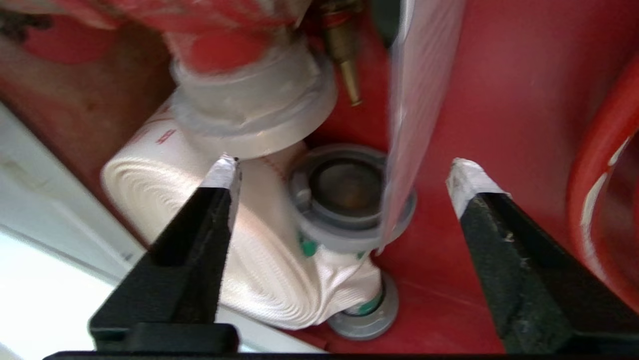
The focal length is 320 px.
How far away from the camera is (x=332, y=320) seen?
41.9cm

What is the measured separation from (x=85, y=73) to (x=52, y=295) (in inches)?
18.48

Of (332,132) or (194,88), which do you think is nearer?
(194,88)

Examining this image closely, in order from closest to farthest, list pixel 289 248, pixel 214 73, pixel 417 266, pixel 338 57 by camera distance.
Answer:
pixel 214 73 < pixel 338 57 < pixel 289 248 < pixel 417 266

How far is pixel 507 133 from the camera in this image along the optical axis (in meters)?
0.238

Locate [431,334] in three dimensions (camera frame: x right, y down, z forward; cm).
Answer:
(14.4, 20.0, 41.0)

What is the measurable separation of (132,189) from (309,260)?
0.160 m

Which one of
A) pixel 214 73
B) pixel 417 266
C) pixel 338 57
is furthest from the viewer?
pixel 417 266

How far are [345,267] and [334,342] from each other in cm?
17.5

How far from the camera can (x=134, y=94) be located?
302 millimetres

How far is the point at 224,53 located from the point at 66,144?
0.610 feet

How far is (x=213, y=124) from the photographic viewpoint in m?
0.181

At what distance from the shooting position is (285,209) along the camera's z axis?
0.265 metres

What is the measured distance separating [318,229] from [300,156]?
7.4cm

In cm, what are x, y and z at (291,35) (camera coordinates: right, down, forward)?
(-1.3, -7.3, 16.7)

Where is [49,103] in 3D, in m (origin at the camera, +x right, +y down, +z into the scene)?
(-0.198, -0.055, 0.239)

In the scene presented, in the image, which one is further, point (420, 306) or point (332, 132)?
point (420, 306)

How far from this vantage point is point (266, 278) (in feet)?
1.036

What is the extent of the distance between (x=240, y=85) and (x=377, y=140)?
160mm

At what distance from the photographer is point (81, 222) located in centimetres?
27.1

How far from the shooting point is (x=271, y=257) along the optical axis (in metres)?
0.278

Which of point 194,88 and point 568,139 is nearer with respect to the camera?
point 194,88

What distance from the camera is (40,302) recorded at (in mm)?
533
